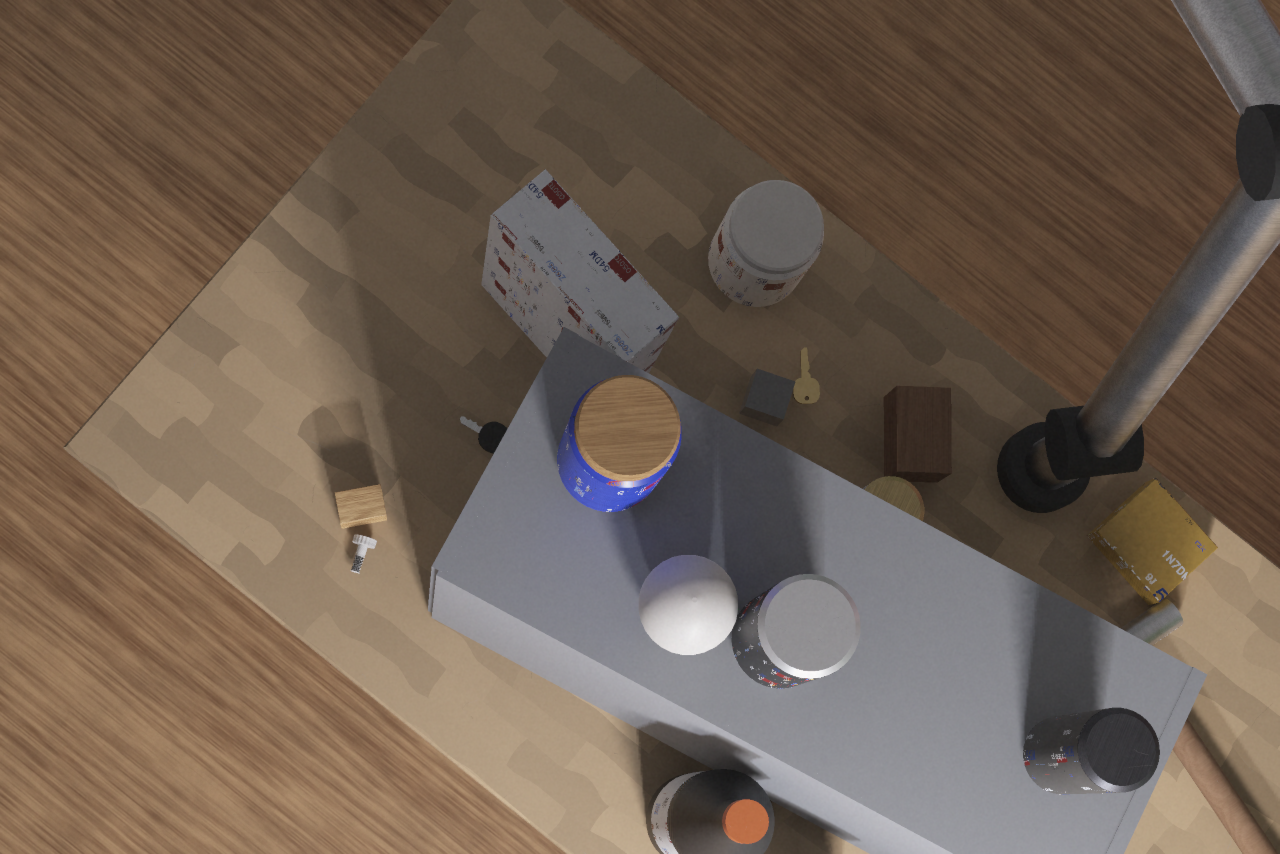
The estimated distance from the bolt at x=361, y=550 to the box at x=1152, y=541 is 0.66 m.
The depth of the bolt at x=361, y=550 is 1.80 m.
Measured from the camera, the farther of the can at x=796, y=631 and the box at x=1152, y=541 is the box.
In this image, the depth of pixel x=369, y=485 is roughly 1.82 m.
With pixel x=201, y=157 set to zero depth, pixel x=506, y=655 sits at -0.69 m.
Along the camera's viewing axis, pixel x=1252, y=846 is 1.82 m out.
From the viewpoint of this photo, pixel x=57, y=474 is 2.40 m away.
